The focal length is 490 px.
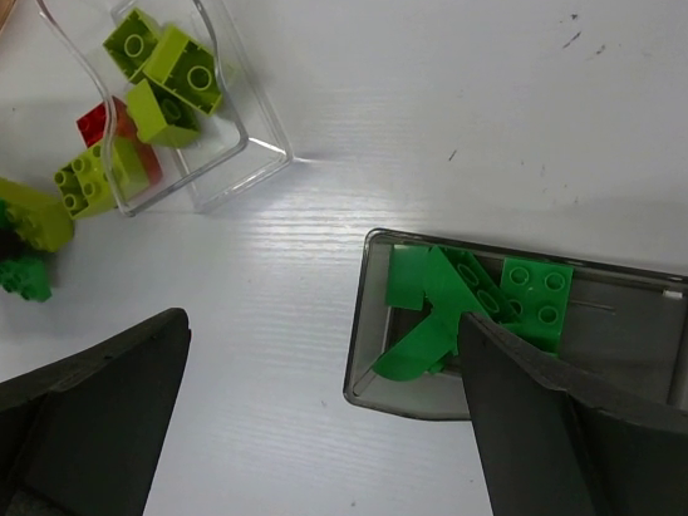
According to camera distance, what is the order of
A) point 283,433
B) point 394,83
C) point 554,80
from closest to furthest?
point 554,80 → point 394,83 → point 283,433

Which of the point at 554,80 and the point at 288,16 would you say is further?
the point at 288,16

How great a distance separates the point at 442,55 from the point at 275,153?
109mm

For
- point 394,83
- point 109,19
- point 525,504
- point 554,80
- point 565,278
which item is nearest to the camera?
point 525,504

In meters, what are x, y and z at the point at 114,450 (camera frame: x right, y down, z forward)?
(-0.048, 0.040, 0.102)

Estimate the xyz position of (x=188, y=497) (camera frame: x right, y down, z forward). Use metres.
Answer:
(-0.103, 0.159, 0.323)

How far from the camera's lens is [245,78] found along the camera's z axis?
0.978ft

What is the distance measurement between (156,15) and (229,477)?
0.301 m

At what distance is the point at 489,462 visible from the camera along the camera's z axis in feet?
0.388

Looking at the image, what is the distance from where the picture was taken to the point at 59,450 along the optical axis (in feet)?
0.268

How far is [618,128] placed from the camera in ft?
0.800

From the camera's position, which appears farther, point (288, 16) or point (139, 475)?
point (288, 16)

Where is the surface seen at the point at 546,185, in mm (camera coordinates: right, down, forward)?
(105, -38, 254)

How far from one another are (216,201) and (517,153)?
17.9cm

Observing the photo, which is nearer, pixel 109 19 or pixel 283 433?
pixel 283 433

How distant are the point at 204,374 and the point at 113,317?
7.8 cm

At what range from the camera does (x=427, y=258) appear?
0.232 meters

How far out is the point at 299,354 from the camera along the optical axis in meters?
0.297

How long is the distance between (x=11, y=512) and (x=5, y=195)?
316mm

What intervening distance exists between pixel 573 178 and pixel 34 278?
0.338m

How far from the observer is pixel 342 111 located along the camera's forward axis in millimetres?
282

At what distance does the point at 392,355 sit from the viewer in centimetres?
24.5

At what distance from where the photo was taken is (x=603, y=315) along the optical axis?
0.814 ft
